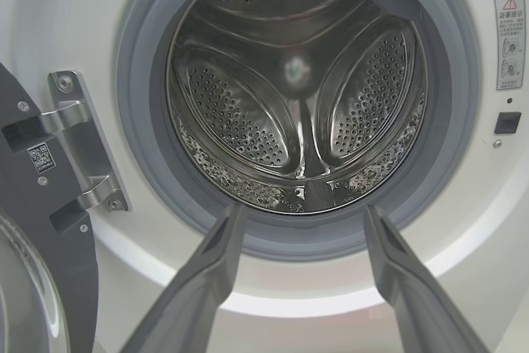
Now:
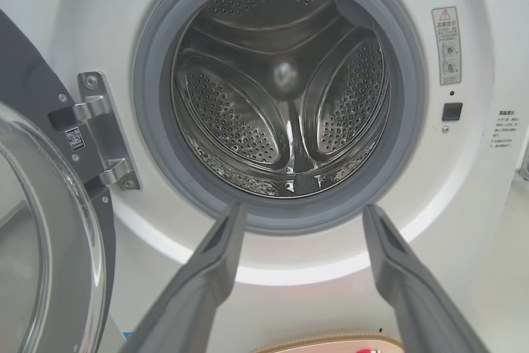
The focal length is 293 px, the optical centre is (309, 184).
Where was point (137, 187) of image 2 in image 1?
[125, 207]
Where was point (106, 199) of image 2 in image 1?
[84, 227]
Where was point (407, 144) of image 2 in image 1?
[450, 161]
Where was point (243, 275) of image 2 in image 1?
[245, 305]
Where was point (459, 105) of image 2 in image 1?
[517, 115]
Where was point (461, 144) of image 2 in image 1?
[515, 161]
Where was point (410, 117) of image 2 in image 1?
[457, 129]
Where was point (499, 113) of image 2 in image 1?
out of view
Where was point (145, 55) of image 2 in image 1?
[130, 50]
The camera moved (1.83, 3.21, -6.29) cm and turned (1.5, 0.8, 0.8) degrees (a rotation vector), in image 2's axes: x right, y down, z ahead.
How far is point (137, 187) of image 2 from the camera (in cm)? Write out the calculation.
In image 1: (125, 207)
Lens distortion: small
Without the rotation = (125, 207) rotated by (-1.5, -0.8, -0.8) degrees = (119, 218)
Shift in y = 218 - 187 = 31 px
Pixels from centre = 218 - 184 = 34 px
Depth = (focal length · move down - pixels from centre · move ahead) / shift = (293 · 3.21 - 34 · (-6.29)) / 31 = (940.53 - (-213.86)) / 31 = 1154.39 / 31 = 37.2 cm
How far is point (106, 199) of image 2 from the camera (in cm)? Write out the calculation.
In image 1: (84, 227)
Lens distortion: too large to triangulate
Estimated depth ≈ 31.9 cm
